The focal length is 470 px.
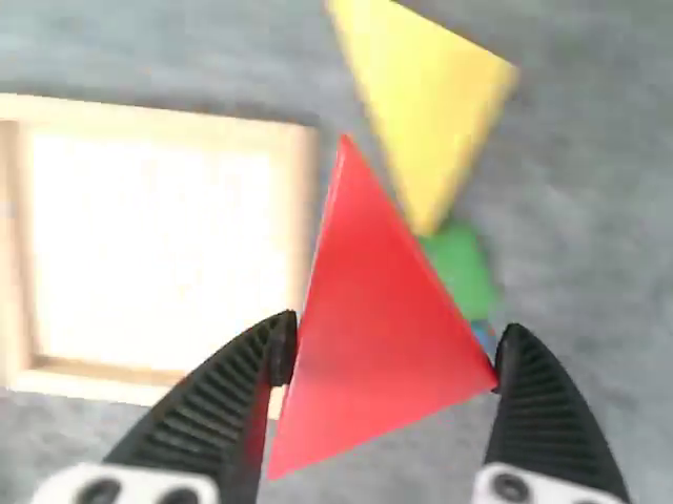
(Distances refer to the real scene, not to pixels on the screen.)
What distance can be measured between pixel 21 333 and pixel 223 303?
85mm

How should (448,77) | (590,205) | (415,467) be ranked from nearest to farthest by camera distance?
(448,77), (590,205), (415,467)

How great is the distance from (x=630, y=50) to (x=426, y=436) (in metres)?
0.176

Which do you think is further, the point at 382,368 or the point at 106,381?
the point at 106,381

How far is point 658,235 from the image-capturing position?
0.190 m

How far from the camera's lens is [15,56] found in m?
0.174

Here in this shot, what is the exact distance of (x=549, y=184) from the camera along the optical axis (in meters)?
0.185

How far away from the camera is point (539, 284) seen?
0.643 feet

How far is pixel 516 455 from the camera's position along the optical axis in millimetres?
82

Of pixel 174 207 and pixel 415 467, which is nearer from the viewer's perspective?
pixel 174 207

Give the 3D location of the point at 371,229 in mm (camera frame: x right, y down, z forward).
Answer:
(5, -5, 100)

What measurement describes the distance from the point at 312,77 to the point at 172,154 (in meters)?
0.060

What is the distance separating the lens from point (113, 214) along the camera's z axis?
187mm

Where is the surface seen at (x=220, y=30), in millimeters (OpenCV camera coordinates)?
(-45, -80, 171)

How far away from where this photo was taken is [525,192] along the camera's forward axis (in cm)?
18.6

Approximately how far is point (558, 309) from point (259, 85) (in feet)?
0.492

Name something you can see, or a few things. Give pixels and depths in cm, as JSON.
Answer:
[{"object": "yellow triangle", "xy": [421, 95], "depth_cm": 16.8}, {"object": "red triangle", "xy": [368, 305], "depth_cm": 10.8}, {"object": "wooden tray", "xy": [306, 201], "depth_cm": 18.2}]

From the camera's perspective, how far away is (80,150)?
0.588ft
